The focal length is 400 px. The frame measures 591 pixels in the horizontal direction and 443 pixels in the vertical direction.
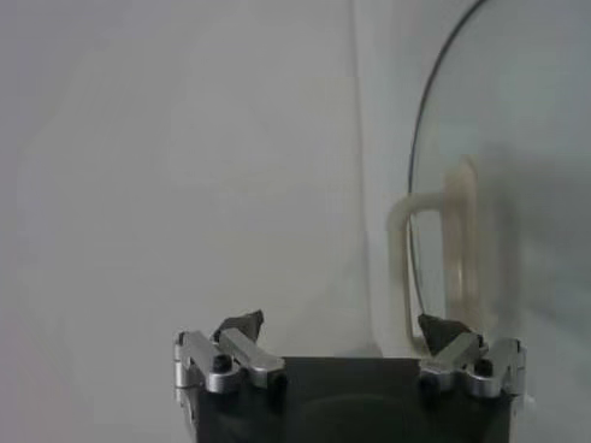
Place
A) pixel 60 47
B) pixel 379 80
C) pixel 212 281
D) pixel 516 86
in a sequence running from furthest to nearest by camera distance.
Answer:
pixel 212 281 > pixel 60 47 > pixel 379 80 > pixel 516 86

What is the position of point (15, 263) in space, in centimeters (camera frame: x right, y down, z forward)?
(-34.8, 5.2, 51.7)

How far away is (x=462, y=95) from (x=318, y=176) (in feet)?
0.951

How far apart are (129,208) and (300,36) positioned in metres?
0.297

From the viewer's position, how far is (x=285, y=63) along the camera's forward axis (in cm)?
47.8

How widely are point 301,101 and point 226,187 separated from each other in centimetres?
14.2

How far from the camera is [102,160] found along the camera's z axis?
1.622ft

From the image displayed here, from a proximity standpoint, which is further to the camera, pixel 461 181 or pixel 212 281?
pixel 212 281

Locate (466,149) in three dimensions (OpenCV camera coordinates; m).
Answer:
(0.107, -0.045, 0.239)

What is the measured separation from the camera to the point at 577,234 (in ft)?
0.517

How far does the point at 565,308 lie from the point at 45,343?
0.605 m

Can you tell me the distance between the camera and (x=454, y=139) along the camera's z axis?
0.253 metres

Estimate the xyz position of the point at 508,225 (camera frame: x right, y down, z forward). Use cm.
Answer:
(11.3, 0.2, 20.2)

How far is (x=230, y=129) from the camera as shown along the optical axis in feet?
1.620

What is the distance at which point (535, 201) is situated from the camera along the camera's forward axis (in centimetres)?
18.0

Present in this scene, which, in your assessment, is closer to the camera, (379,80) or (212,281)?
(379,80)

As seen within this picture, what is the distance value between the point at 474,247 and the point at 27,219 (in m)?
0.520

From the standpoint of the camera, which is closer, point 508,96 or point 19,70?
point 508,96

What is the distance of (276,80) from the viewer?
1.583 ft

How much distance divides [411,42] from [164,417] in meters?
0.587

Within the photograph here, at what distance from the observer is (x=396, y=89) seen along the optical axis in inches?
13.76

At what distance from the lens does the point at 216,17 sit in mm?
461

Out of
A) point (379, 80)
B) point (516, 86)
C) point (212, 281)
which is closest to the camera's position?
point (516, 86)
